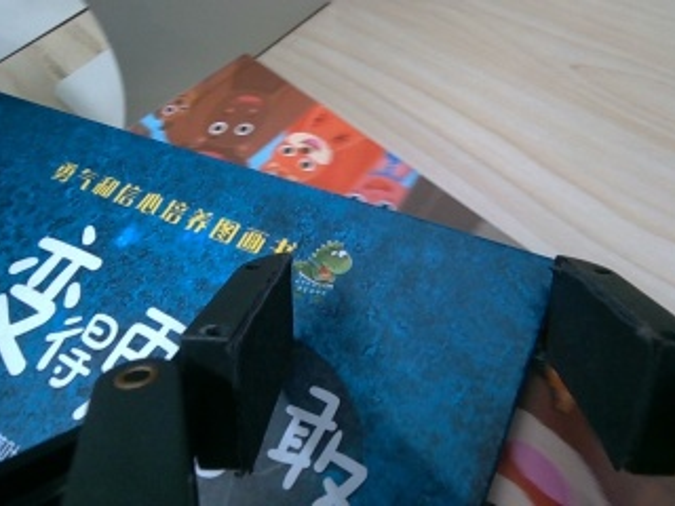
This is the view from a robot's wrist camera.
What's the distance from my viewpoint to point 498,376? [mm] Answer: 84 millimeters
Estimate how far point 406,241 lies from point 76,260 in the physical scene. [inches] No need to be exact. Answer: 3 inches
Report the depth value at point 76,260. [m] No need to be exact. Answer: 0.12 meters
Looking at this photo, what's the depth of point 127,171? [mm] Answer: 141 millimeters
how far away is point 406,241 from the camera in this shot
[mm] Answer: 101 millimeters
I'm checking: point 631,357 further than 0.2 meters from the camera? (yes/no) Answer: No
